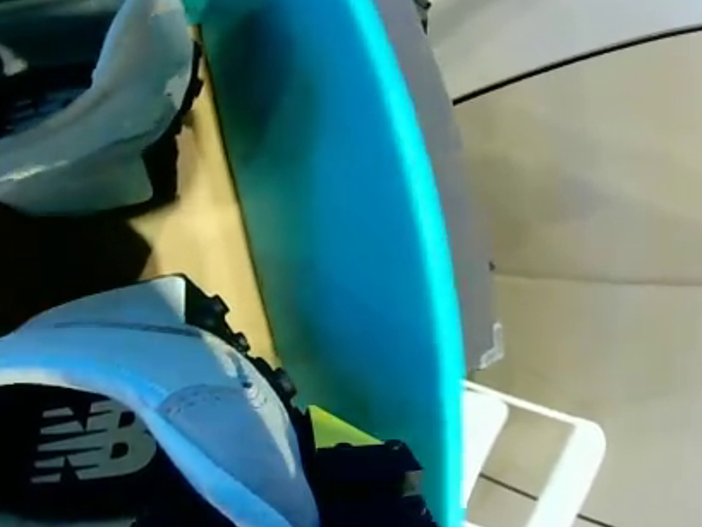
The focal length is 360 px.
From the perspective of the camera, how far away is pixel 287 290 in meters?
0.180

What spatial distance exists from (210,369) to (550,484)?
1226 mm

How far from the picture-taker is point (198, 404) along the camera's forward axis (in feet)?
0.216

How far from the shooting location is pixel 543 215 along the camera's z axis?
3.671ft

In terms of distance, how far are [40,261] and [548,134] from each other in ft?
3.905

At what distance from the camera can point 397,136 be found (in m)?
0.097

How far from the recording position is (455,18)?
120.0 cm

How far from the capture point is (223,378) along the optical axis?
78 mm

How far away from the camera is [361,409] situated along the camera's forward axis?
5.88 inches

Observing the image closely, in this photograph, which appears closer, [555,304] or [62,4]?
[62,4]

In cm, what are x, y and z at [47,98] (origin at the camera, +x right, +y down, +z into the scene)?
(-13.3, -7.8, 10.8)

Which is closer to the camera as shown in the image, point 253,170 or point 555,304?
point 253,170

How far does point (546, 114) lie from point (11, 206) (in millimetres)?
1184

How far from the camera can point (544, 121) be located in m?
0.934

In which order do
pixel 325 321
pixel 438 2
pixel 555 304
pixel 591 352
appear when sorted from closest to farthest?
pixel 325 321 → pixel 591 352 → pixel 555 304 → pixel 438 2

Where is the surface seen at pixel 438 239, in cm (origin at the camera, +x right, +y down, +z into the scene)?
(2.5, -0.7, 10.2)

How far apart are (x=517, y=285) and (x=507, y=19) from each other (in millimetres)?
999

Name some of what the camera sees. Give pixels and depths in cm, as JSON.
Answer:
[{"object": "pale grey shoe", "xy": [201, 416], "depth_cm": 6.4}, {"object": "teal cardboard shoebox", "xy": [323, 158], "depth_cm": 12.6}]
